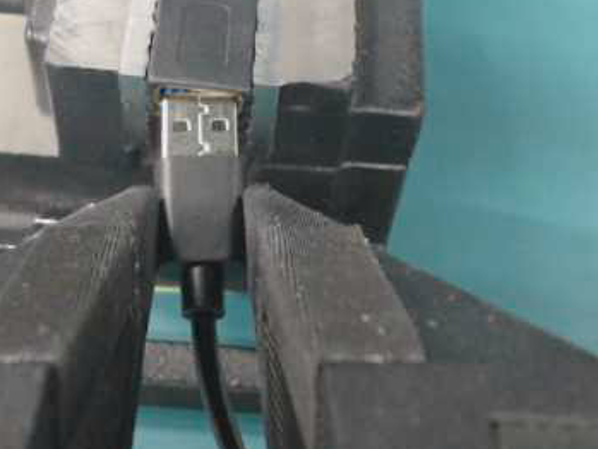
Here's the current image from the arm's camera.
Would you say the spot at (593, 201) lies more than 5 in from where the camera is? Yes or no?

yes

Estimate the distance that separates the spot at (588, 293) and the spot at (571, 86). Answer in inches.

about 2.1 in

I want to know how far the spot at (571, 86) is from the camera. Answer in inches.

about 10.2 in

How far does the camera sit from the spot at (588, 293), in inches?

about 9.0 in

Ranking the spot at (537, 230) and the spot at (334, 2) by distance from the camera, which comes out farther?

the spot at (537, 230)

